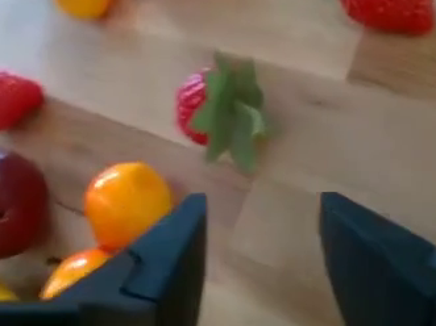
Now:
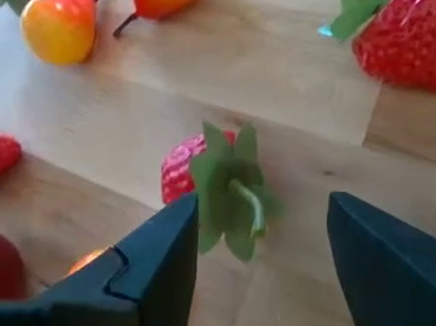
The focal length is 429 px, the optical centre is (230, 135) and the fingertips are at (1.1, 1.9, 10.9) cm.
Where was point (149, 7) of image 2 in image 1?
out of view
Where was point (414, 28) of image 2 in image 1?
out of view
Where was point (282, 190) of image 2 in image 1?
[279, 118]
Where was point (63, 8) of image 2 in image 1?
out of view
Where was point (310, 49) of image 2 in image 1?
[303, 3]
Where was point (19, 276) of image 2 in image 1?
[43, 198]
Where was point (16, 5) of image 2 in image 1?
out of view
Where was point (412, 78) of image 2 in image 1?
[386, 16]
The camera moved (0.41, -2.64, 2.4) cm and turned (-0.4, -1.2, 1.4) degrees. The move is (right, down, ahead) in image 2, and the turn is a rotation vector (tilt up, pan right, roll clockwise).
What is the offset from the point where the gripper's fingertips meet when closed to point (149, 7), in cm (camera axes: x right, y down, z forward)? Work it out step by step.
Match in image 1: out of view, so can't triangulate
Depth by eye ~ 17.0 cm
Right of the camera = (x - centre x) * depth / focal length = (149 - 230) * 17.0 / 429 = -3.2 cm
Down from the camera = (y - centre y) * depth / focal length = (7 - 135) * 17.0 / 429 = -5.1 cm
Offset = (right, down, depth) - fingertips = (-3.2, -5.1, 17.0) - (1.1, 1.9, 10.9) = (-4.3, -7.0, 6.1) cm
Between the fingers? no
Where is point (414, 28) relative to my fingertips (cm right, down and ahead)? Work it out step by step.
Match in image 1: out of view, so can't triangulate
Depth by eye ~ 11.5 cm
Right of the camera = (x - centre x) * depth / focal length = (414 - 230) * 11.5 / 429 = 4.9 cm
Down from the camera = (y - centre y) * depth / focal length = (28 - 135) * 11.5 / 429 = -2.9 cm
Offset = (right, down, depth) - fingertips = (4.9, -2.9, 11.5) - (1.1, 1.9, 10.9) = (3.8, -4.8, 0.6) cm
Between the fingers? no
